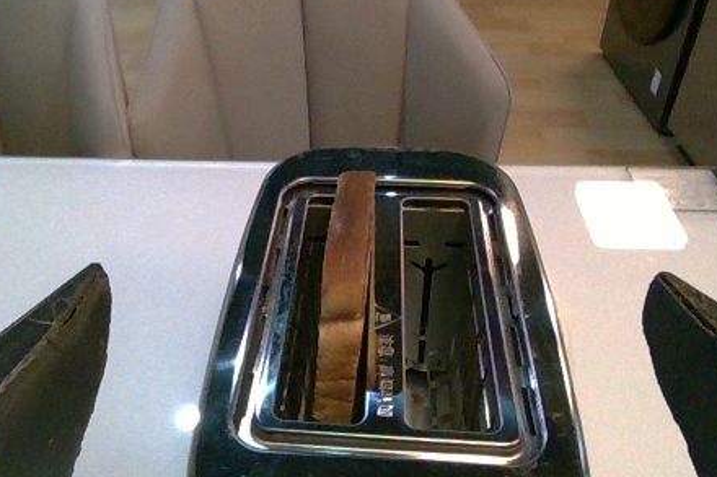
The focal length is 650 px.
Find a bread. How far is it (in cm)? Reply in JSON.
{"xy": [349, 235], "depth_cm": 29.5}
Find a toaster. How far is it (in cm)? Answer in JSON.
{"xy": [266, 446], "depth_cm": 24.6}
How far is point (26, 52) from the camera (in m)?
0.851
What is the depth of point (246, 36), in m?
0.878
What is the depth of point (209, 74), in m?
0.865
